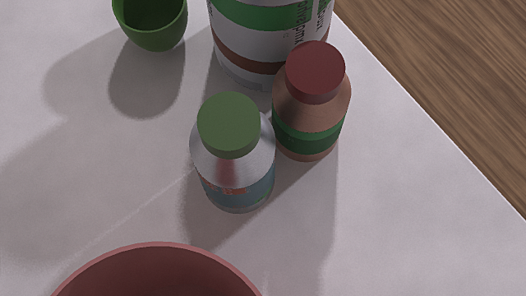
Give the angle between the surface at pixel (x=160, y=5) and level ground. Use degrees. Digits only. 68
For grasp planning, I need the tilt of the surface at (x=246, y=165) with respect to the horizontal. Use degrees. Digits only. 64
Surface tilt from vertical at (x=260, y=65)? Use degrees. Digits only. 0
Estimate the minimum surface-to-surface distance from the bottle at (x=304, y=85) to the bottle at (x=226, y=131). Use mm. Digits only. 9
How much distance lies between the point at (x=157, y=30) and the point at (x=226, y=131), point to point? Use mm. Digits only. 115
